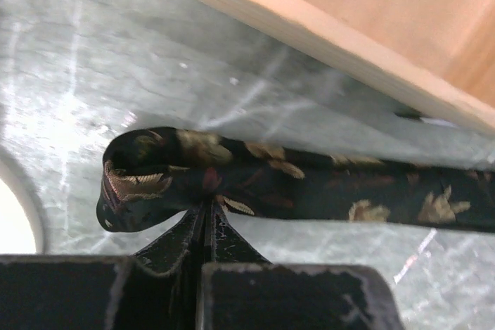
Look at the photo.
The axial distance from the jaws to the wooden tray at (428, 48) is 4.9 centimetres.
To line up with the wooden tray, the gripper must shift right.
